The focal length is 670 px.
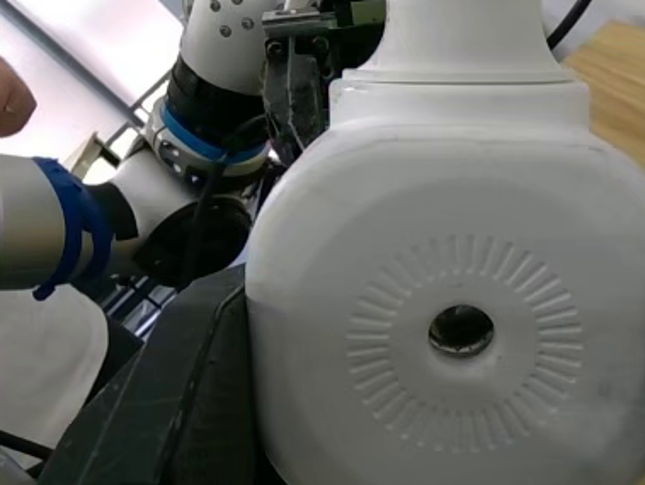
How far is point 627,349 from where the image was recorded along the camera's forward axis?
80mm

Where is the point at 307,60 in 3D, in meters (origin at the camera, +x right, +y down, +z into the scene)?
(-0.005, -0.056, 0.203)

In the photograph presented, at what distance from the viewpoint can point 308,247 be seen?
82 mm

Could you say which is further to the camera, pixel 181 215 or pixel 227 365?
pixel 181 215

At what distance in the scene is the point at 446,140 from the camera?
78 mm

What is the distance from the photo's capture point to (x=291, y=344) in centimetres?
8.5

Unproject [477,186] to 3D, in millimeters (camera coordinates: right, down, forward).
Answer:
(19, -7, 78)

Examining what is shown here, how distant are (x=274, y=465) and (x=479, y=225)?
0.042 metres

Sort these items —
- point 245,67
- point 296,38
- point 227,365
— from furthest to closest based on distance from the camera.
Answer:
point 245,67 → point 296,38 → point 227,365

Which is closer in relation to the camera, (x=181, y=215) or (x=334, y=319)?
(x=334, y=319)

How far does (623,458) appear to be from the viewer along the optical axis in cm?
8.4

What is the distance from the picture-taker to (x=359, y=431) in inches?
3.40

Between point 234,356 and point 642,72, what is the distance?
2.276 feet

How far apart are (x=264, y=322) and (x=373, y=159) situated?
0.025 m

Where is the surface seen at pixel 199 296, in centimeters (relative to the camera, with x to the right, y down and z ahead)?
(-1.5, 0.7, 8.6)

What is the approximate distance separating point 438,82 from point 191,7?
0.256m

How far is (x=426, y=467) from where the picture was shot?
0.086 meters

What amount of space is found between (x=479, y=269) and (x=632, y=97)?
25.48 inches

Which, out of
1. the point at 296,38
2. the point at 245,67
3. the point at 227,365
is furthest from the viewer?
the point at 245,67

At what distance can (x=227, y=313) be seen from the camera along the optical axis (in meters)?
0.082

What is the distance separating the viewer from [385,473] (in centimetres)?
8.7
